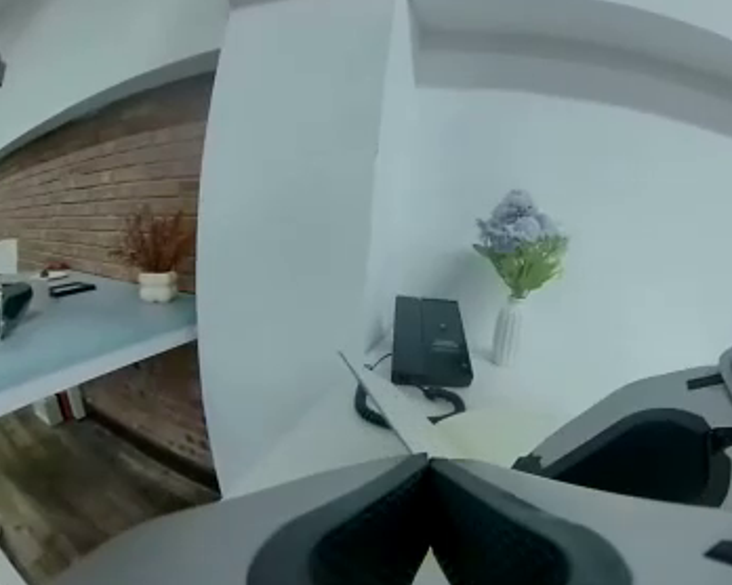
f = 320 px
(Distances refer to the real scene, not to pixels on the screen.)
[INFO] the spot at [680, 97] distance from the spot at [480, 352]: 29.8 in.
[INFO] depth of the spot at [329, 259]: 22.1 in.
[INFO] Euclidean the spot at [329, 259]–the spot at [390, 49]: 15.2 in.
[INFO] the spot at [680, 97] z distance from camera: 17.0 in.
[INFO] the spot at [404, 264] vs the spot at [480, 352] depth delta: 5.3 in.
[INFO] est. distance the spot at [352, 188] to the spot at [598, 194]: 20.2 in.
